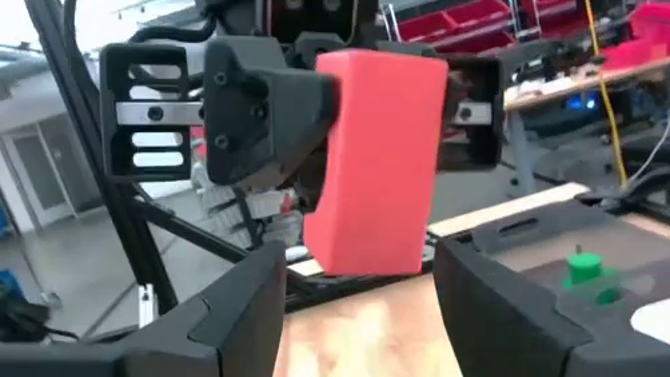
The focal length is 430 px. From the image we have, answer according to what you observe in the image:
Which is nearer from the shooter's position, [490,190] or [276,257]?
[276,257]

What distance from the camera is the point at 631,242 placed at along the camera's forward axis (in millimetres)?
452

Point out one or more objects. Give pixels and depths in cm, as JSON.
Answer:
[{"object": "block", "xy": [375, 181], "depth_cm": 11.6}]

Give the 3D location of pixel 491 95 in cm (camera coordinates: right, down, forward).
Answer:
(7.7, -4.6, 21.4)

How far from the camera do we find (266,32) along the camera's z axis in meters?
0.20

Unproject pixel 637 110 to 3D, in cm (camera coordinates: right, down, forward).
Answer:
(228.4, -59.2, 332.2)

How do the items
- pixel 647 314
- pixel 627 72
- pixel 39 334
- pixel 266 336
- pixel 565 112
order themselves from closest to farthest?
pixel 266 336 → pixel 647 314 → pixel 39 334 → pixel 627 72 → pixel 565 112

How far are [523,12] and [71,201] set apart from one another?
4553mm

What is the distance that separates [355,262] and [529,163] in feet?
9.74

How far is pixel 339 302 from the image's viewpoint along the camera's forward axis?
0.64 meters

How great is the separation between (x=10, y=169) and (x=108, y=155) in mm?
4798

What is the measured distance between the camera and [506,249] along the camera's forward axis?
57.5cm

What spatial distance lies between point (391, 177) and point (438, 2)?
4005 mm

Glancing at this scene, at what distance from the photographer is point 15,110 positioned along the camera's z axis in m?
3.90

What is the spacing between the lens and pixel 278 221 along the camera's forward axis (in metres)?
2.79

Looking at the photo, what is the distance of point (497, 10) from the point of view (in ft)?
11.39

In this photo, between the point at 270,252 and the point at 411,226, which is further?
the point at 411,226

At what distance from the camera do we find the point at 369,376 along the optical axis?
0.47m
